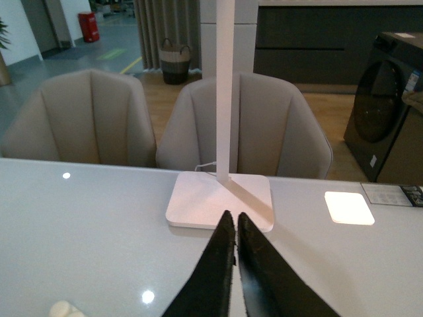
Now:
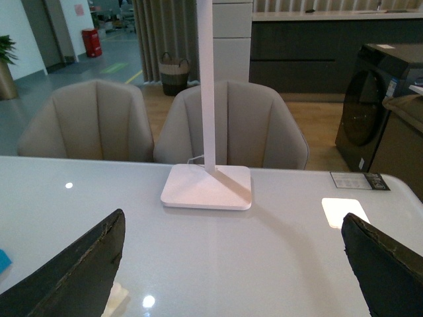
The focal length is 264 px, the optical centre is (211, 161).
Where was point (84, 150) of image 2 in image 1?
[78, 149]
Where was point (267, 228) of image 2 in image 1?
[292, 255]
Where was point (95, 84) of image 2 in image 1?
[89, 75]
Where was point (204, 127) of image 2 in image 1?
[218, 131]
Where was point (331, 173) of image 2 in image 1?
[361, 184]
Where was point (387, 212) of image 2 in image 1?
out of view
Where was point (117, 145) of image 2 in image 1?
[114, 144]
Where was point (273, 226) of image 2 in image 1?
[299, 252]
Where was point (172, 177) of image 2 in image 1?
[178, 189]
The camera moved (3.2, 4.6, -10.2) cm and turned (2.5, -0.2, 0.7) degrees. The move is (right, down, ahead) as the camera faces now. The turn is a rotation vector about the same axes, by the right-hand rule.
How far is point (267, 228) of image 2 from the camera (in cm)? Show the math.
In image 1: (292, 255)
Lens distortion: small
Corrected for the turn = (292, 255) rotated by (-2.5, 0.2, -0.7) degrees = (296, 267)
Parallax in y = 267 - 228 = 39 px
Pixels from centre = 267 - 161 = 106 px
Depth = (focal length * move down - pixels from centre * move ahead) / parallax = (264 * 4.6 - 106 * (-10.2)) / 39 = (1214.4 - (-1081.2)) / 39 = 2295.6 / 39 = 58.9 cm
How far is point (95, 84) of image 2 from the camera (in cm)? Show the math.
In image 1: (89, 75)
Lens distortion: small
Corrected for the turn = (89, 75) rotated by (-2.5, 0.2, -0.7) degrees = (91, 89)
Parallax in y = 89 - 84 = 5 px, too small to triangulate
Estimated depth ≈ 95.5 cm
